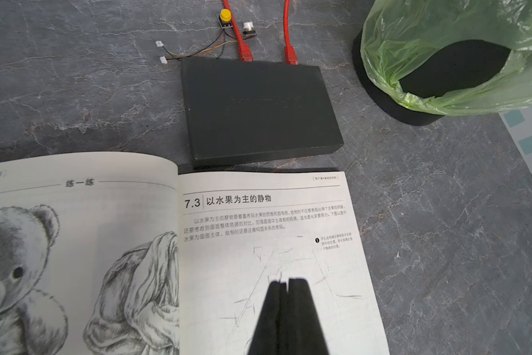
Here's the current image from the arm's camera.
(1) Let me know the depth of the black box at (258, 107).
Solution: 27.0 cm
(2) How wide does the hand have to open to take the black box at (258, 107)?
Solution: 10.4 cm
